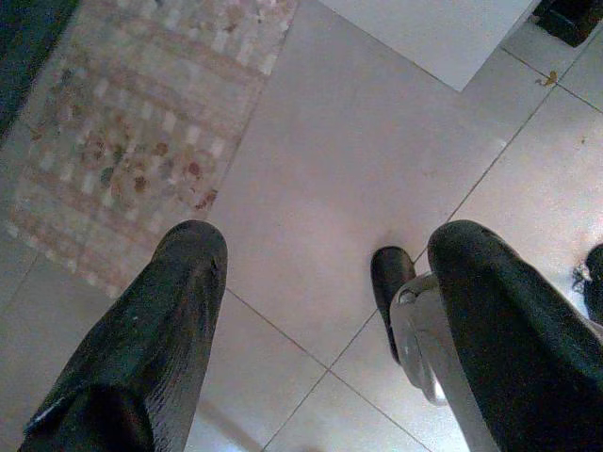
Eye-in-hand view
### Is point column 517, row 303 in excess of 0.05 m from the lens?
yes

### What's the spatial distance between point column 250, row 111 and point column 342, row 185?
approximately 0.197 m

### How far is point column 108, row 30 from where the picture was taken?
approximately 0.672 m

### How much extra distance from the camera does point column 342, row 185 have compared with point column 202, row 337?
approximately 0.534 m

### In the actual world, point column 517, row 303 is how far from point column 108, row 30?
approximately 0.801 m

